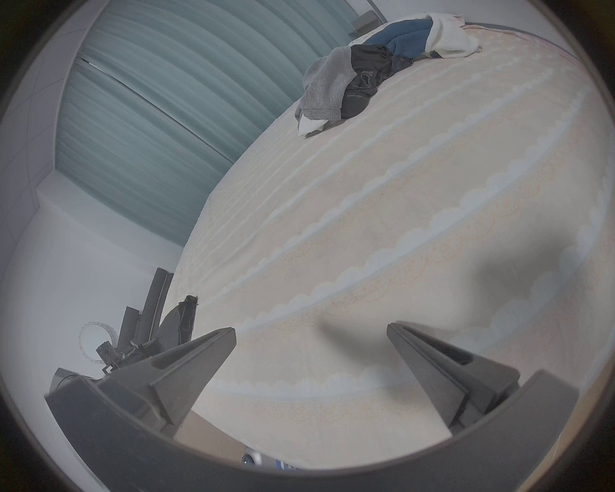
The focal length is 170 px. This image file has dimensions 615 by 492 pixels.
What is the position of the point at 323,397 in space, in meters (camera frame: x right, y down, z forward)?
(0.012, 0.110, 0.095)

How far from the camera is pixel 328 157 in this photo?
23.5 cm

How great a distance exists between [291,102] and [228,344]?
1599mm

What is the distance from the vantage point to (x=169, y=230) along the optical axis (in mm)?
1893

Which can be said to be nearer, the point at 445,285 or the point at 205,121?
the point at 445,285

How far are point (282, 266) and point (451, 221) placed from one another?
0.551 feet

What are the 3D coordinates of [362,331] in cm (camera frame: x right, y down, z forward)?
(3.8, 5.9, 10.4)

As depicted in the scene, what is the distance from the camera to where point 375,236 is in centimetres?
13.1

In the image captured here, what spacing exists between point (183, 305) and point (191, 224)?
2047mm

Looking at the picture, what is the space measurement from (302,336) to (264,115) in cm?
159.4

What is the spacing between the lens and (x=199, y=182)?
1.51 meters

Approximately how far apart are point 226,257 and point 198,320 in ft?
0.51

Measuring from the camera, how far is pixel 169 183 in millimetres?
1422

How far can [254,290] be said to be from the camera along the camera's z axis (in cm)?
20.8

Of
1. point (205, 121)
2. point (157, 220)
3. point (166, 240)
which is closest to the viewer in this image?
point (205, 121)

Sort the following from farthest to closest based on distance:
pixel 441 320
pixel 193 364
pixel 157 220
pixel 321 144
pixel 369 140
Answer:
pixel 157 220, pixel 321 144, pixel 369 140, pixel 441 320, pixel 193 364

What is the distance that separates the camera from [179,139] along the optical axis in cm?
112.5

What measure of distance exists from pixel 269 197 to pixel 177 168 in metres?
1.75

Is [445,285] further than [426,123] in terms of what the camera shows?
No

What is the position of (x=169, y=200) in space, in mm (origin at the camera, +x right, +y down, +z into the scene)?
(-1618, -541, 1563)

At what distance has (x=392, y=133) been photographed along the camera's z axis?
16.7 centimetres

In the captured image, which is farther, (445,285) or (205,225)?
(205,225)

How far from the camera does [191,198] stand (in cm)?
162.3
